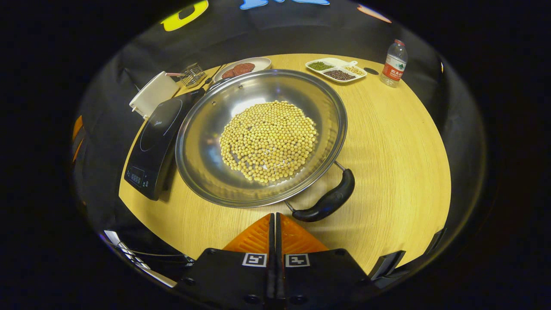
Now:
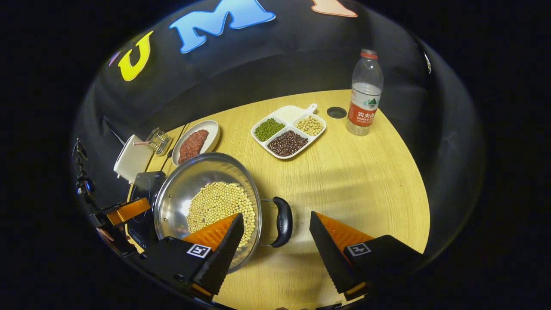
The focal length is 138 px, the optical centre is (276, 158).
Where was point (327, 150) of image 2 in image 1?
[369, 87]
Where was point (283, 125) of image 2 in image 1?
[333, 66]
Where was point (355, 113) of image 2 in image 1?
[389, 70]
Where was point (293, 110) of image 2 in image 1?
[338, 61]
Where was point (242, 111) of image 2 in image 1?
[288, 57]
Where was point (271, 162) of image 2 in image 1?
hidden
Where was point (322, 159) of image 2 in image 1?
[366, 90]
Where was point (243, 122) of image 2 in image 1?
[291, 62]
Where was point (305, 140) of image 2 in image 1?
[353, 76]
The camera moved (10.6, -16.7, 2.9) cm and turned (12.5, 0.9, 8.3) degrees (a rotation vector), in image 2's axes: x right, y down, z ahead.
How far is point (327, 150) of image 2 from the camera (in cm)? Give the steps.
Same point in image 1: (369, 87)
Lens distortion: too large to triangulate
Estimated depth ≈ 27.4 cm
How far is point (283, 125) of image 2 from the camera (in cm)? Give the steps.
Same point in image 1: (333, 66)
Lens distortion: too large to triangulate
Estimated depth ≈ 33.7 cm
